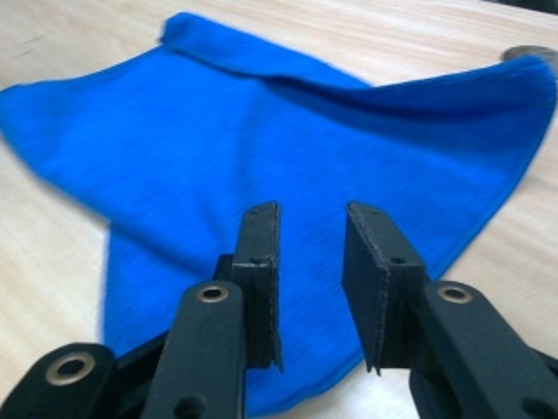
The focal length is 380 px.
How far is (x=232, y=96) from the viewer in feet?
0.897

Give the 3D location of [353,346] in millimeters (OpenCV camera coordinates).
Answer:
(31, 58, 159)

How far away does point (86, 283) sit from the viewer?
7.49 inches

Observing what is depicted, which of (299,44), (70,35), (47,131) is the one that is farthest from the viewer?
(70,35)

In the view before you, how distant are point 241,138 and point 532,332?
0.184 metres

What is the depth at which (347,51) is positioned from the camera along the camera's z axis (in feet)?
1.029

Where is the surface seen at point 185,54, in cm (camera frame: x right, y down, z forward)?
(-7.9, -13.1, 31.9)

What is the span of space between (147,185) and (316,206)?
10.0 centimetres

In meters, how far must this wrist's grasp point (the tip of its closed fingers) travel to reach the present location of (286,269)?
0.076

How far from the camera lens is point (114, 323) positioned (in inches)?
6.81

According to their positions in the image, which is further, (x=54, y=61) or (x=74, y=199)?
(x=54, y=61)

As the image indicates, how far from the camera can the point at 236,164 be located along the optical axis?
22.9 cm

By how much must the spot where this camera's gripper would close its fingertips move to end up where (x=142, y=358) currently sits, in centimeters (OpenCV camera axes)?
(-3.3, 1.9, -4.7)

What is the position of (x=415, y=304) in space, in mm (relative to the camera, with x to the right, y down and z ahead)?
(26, 18, 72)

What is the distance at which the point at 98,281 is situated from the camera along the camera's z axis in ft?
0.624

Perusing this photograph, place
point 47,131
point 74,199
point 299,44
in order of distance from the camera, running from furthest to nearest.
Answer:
point 299,44 → point 47,131 → point 74,199

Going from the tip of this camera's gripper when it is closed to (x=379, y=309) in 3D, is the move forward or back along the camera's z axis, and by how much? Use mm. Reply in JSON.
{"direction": "back", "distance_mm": 38}

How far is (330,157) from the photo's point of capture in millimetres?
230

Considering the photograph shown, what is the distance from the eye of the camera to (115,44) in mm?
352

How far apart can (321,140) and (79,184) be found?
5.89 inches

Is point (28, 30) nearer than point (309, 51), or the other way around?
point (309, 51)

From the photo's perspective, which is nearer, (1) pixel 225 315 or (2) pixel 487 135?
(1) pixel 225 315

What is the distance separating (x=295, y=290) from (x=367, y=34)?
254 millimetres

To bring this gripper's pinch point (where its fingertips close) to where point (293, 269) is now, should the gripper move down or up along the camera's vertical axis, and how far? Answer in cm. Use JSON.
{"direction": "down", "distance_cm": 2.3}

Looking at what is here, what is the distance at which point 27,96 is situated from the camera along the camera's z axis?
270 mm

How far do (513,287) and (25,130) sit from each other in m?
0.303

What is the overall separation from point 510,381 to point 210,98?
263 millimetres
